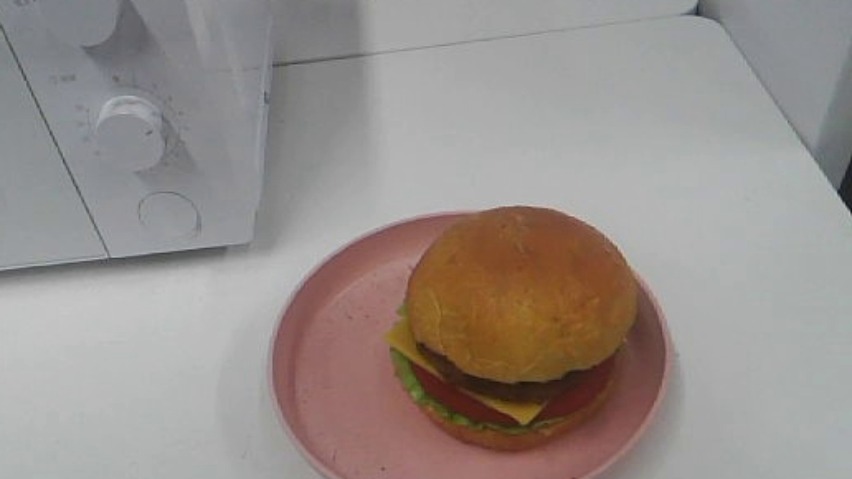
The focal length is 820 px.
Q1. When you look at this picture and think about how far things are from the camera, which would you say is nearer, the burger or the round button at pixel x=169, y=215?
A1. The burger

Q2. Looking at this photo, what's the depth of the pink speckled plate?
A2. Roughly 44 centimeters

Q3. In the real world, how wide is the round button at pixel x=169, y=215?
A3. Roughly 3 centimeters

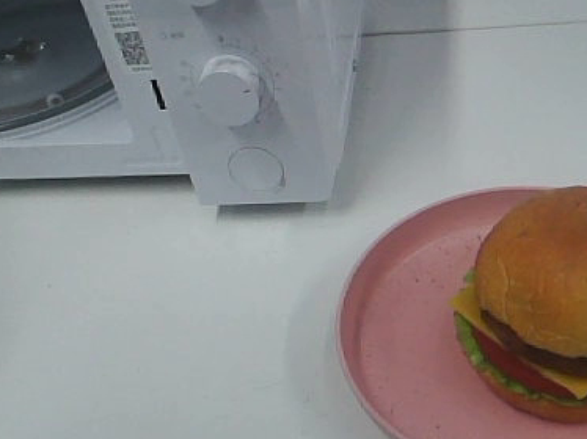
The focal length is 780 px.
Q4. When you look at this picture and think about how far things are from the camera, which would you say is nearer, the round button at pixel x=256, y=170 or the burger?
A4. The burger

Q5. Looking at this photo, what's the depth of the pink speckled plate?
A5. Roughly 44 centimeters

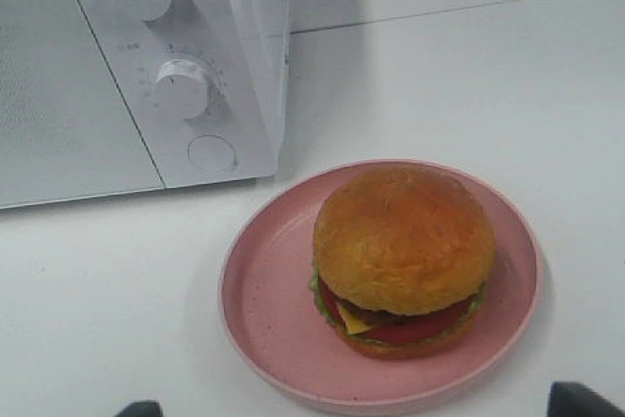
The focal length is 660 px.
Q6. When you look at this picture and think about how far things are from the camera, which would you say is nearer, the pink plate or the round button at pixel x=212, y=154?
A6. The pink plate

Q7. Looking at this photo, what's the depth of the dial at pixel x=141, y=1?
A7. Roughly 39 centimeters

